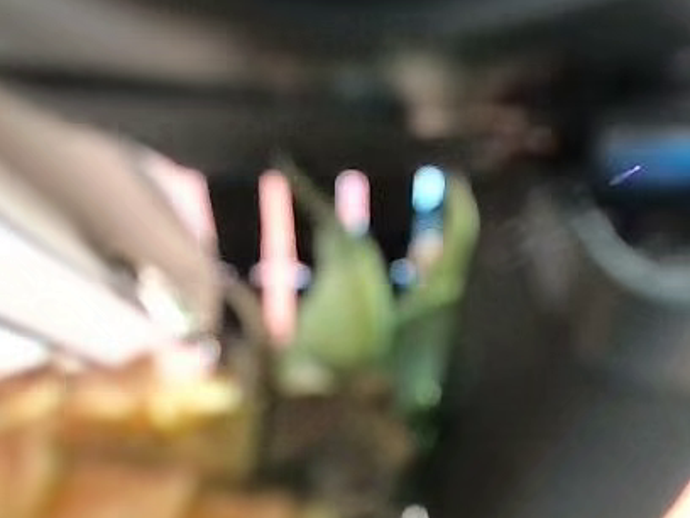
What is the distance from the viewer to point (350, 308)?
0.285 ft

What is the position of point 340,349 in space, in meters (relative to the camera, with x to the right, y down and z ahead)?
(-0.001, 0.015, 0.085)

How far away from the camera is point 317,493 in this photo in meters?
0.073

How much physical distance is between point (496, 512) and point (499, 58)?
0.167 ft

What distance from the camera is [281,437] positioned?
0.256ft

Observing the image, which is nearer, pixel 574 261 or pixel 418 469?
pixel 574 261

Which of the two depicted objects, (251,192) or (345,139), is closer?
(345,139)

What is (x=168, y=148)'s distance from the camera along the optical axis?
6.8cm

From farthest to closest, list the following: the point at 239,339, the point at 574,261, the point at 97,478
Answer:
the point at 239,339 → the point at 97,478 → the point at 574,261

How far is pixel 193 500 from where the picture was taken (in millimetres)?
68

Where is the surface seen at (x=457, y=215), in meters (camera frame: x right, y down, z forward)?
(0.016, -0.006, 0.073)

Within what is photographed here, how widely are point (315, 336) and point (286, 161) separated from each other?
0.031 metres

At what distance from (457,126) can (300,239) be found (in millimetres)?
52

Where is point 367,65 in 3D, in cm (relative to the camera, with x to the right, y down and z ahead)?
(0.2, -1.8, 5.3)

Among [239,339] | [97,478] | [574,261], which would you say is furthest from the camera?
[239,339]

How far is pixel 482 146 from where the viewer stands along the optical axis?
0.200 ft

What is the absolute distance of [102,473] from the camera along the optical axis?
0.067 metres

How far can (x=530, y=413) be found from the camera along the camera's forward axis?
5.2cm

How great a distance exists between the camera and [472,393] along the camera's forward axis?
58 millimetres

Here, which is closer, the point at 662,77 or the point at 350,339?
the point at 662,77
